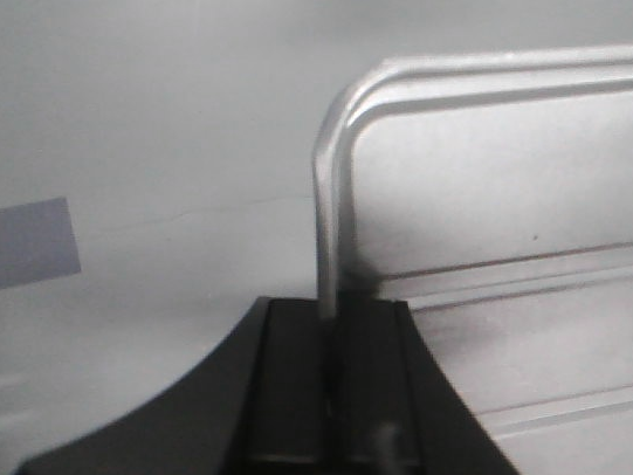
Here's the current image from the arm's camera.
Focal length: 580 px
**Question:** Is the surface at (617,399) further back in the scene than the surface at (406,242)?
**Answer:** yes

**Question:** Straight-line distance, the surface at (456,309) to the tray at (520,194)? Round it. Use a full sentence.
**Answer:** The vector from the surface at (456,309) to the tray at (520,194) has a length of 0.03 m.

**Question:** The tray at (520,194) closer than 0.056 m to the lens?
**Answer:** no

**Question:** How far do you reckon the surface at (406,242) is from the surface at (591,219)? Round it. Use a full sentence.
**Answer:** distance from the surface at (406,242) to the surface at (591,219) is roughly 0.05 m

